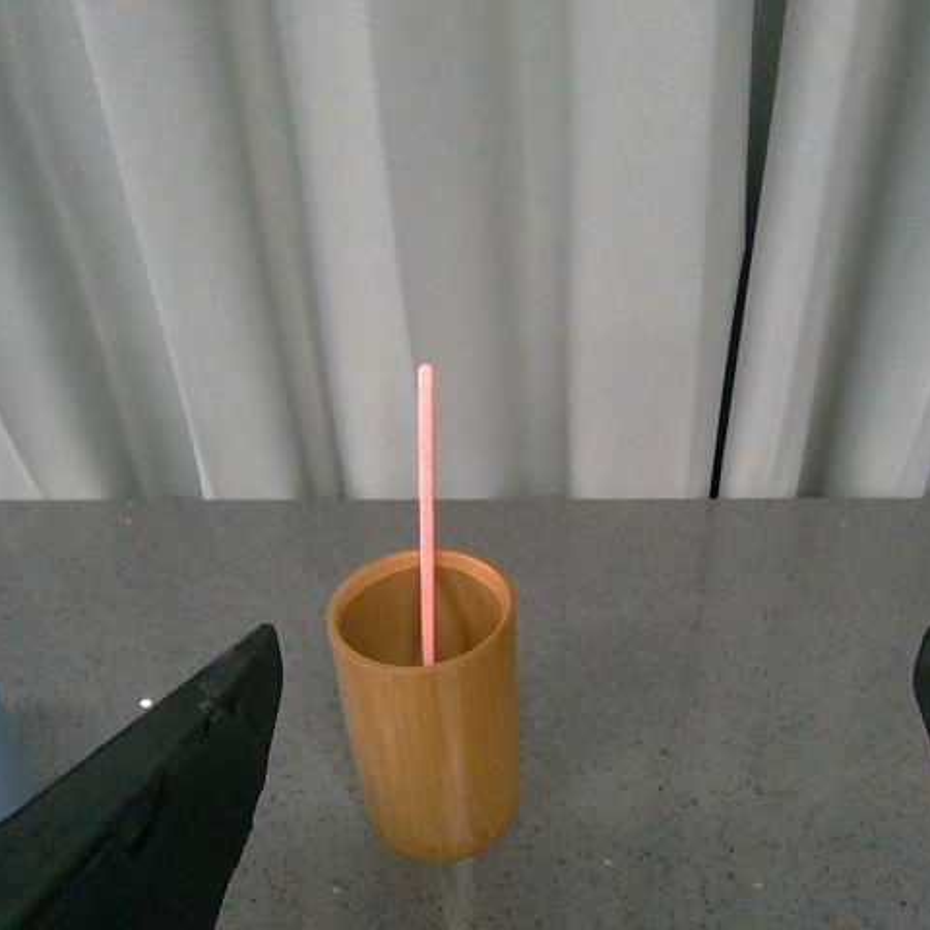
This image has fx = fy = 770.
In the image, the sideways direction toward the orange-brown wooden holder at x=434, y=731 for the gripper is left.
best vertical move in the frame to get away from the orange-brown wooden holder at x=434, y=731: up
